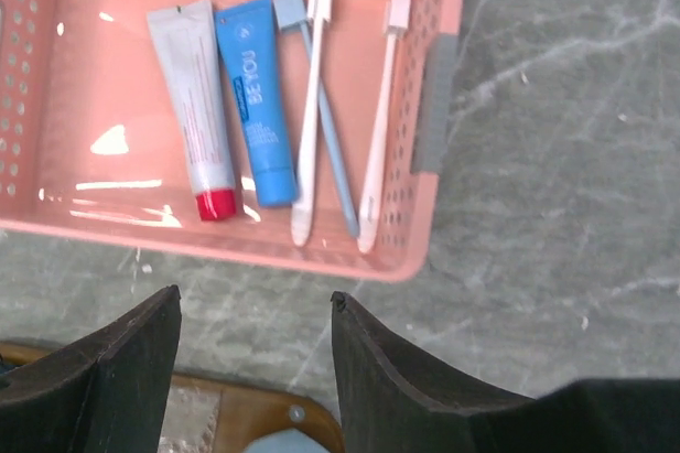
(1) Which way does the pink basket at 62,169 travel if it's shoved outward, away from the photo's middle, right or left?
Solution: left
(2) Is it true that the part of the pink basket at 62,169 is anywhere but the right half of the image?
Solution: yes
